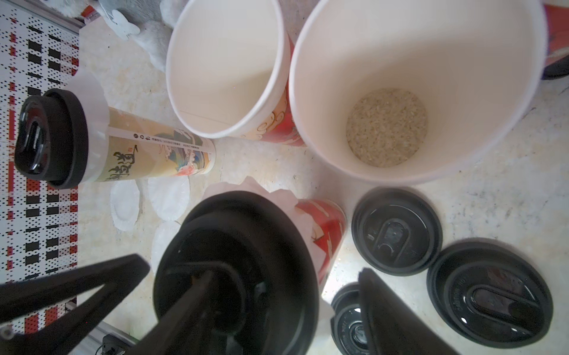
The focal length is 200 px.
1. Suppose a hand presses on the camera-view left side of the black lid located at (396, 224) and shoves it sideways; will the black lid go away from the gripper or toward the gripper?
Away from the gripper
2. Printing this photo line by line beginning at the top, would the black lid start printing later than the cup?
Yes
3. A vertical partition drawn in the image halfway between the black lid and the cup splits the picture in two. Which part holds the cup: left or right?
Left
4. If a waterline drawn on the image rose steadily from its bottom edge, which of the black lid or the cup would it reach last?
The cup
